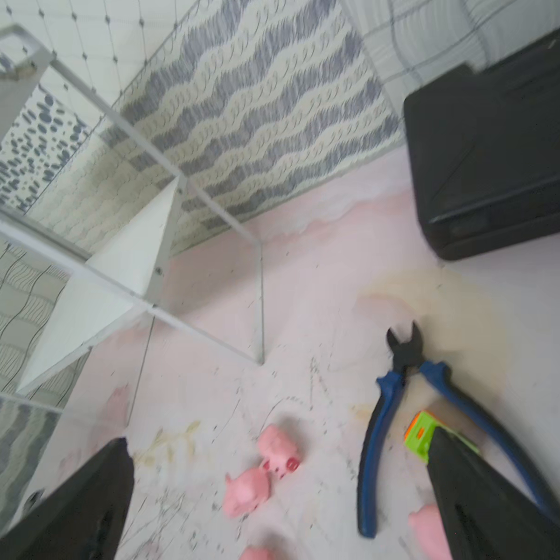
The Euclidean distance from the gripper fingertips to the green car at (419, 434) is 16 centimeters.
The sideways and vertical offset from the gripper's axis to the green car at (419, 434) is 9 centimeters to the right and 10 centimeters down.
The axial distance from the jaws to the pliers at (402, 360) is 14 centimeters.
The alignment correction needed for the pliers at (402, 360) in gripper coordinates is 10 centimeters to the right and 9 centimeters down.
